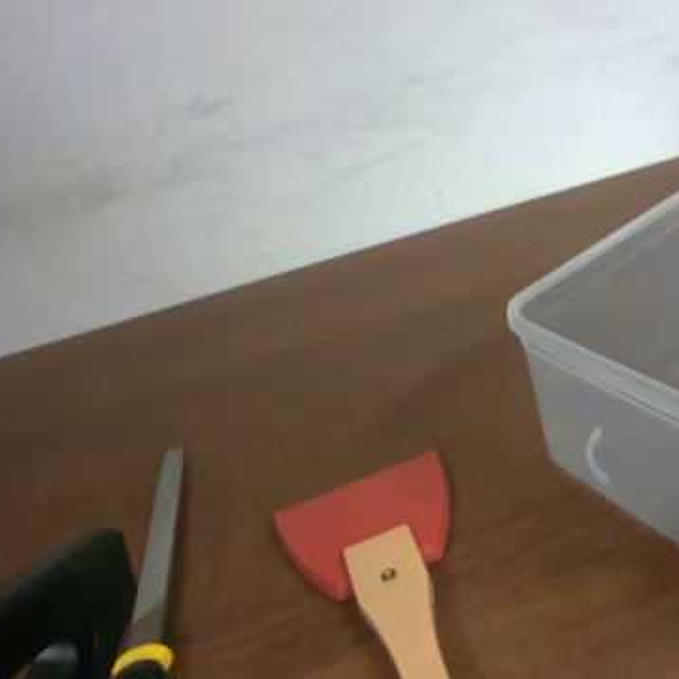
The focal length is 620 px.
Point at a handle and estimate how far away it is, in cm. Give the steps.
Pixel: (393, 585)
Edges: (368, 621), (432, 599)
Apparent size = sqrt((432 - 368)**2 + (621 - 599)**2) = 68 px
True size ~ 3.0 cm
Depth = focal length * true size / apparent size = 620 * 3.0 / 68 = 27.4 cm
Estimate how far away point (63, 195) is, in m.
0.545
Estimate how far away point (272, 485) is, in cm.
36.9
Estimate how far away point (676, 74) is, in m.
0.612
